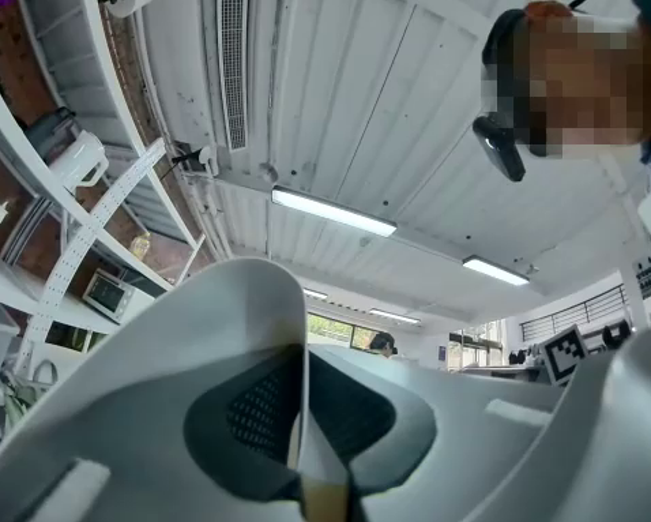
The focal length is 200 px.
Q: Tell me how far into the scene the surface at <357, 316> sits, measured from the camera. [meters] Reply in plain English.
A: The surface at <357, 316> sits about 5.63 metres away.
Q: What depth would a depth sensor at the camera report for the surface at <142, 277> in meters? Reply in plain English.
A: Estimated at 1.36 metres.
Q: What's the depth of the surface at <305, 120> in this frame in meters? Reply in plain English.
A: Approximately 1.47 metres.
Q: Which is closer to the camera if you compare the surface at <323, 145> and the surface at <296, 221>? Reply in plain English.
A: The surface at <323, 145>.
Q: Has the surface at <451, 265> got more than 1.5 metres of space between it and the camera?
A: yes
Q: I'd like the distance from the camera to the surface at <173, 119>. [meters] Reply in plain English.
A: About 1.19 metres.
